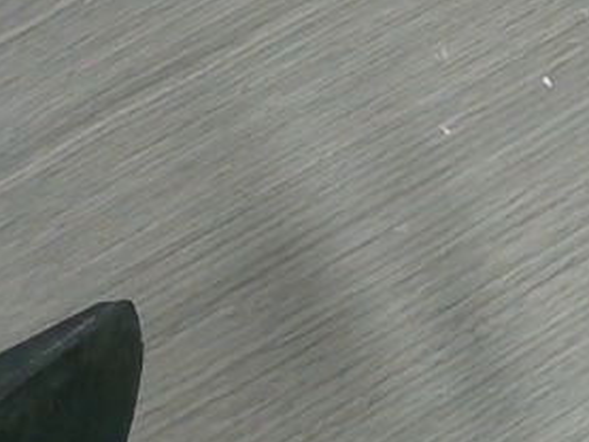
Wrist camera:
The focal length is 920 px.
<question>Work out how far the surface at <79, 370> is from the camera's viewpoint. (Unit: centimeters) A rough figure will do.</question>
<answer>I'd estimate 13 centimetres.</answer>
<question>Distance of the surface at <149, 13> relative to the surface at <558, 338> in centimeters? A rough figure will do.</question>
<answer>Just about 16 centimetres.</answer>
<question>Estimate the camera's range to the surface at <558, 338>. (Unit: centimeters) A rough figure will do.</question>
<answer>It's roughly 27 centimetres from the lens.</answer>
<question>Quick one: depth of the surface at <500, 62> in centimeters? A rough figure will do.</question>
<answer>It's about 27 centimetres away.</answer>
<question>What is the distance between the camera and the surface at <149, 13> in centimeters? A rough figure will do.</question>
<answer>Its depth is about 28 centimetres.</answer>
<question>Tell me the distance between the camera and the surface at <132, 336>. (Unit: centimeters) A rough figure will do.</question>
<answer>16 centimetres.</answer>
